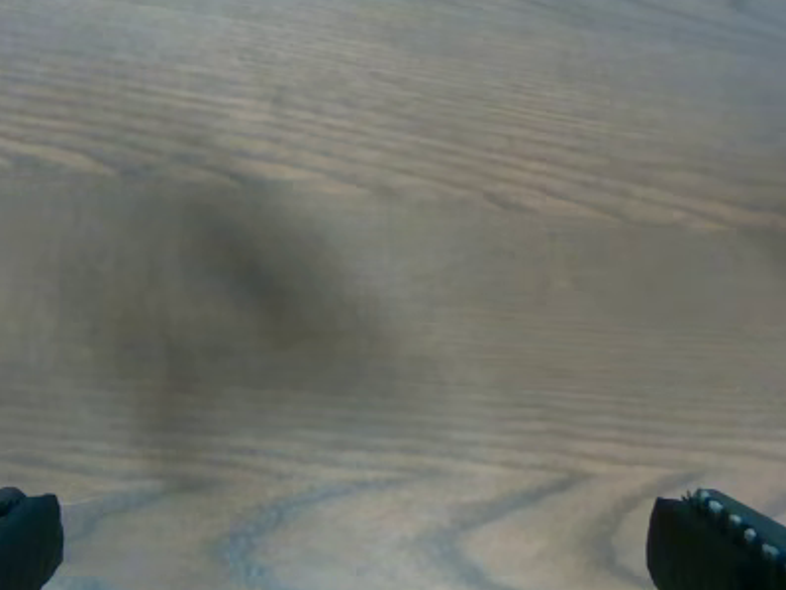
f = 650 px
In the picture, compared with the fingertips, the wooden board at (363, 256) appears higher.
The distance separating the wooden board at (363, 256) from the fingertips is 31.7 centimetres.
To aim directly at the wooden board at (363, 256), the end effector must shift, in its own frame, down.
